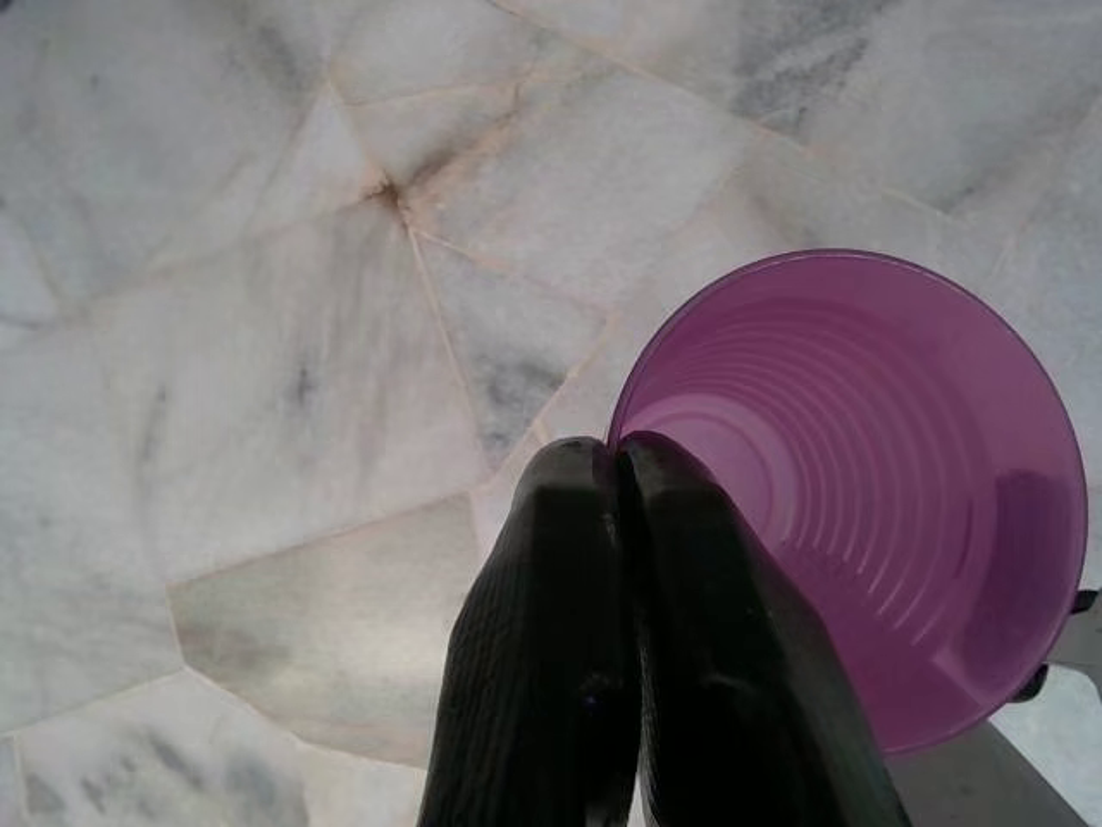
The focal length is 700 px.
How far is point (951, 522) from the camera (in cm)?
13.5
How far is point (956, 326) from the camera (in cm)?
12.6
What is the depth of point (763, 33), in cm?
67.5
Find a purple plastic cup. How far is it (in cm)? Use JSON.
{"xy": [885, 431], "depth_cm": 14.6}
